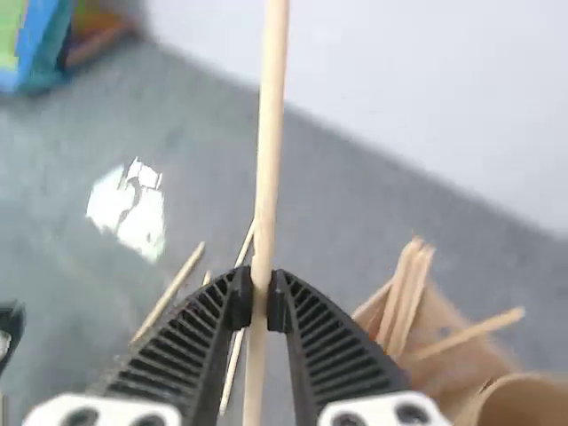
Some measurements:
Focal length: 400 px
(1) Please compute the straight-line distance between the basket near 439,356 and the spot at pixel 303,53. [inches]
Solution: ~15.0 inches
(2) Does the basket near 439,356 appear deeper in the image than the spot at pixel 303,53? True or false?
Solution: false
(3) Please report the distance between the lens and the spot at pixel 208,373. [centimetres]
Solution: ~8.8 centimetres
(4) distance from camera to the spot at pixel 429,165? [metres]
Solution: ~0.512 metres
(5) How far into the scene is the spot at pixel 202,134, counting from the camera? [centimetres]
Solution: ~53.3 centimetres
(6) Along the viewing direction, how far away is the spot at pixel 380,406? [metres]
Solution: ~0.074 metres
